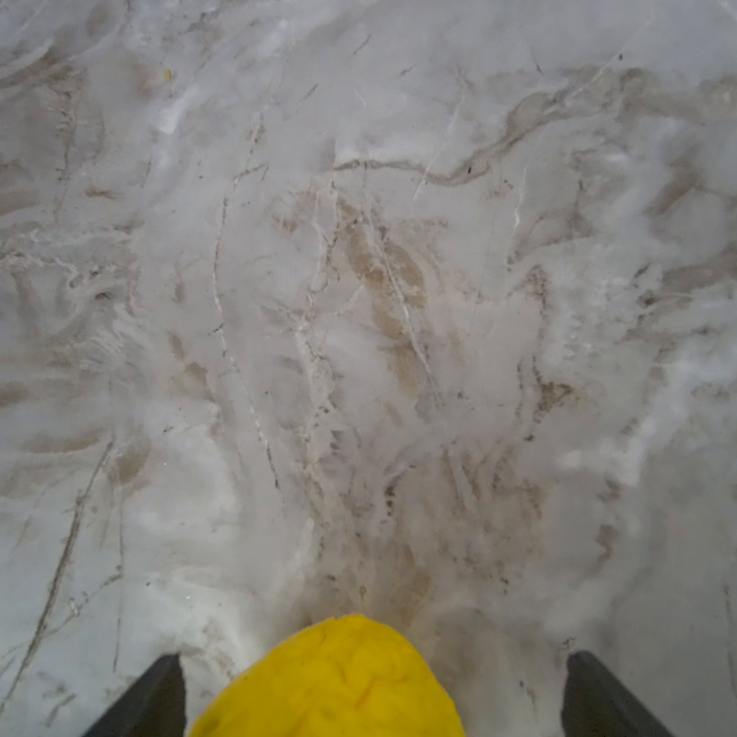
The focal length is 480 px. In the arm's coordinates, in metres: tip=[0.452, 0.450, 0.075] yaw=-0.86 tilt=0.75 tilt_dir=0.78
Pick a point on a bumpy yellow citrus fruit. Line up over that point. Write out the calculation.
Bumpy yellow citrus fruit: at (331, 729)
Spot straight below the gripper: (372, 673)
Error right in the picture ≈ -0.007 m
Error up in the picture ≈ -0.007 m
Picture right, in the arm's axes = (cos(yaw), sin(yaw)) = (cos(-0.86), sin(-0.86)) = (0.652, -0.758)
Picture up, in the arm's axes = (-sin(yaw), cos(yaw)) = (0.758, 0.652)
Move = error right × picture right + error up × picture up = -0.007 × (0.652, -0.758) + (-0.007) × (0.758, 0.652) = (-0.010, 0.001) m
Target = tip + move = (0.452, 0.450) + (-0.010, 0.001) = (0.442, 0.451) m
Length of the move = √((-0.010)² + 0.001²) = 0.010 m
Lined up to begin with (within 0.02 m)? 0.010 < 0.02, so yes
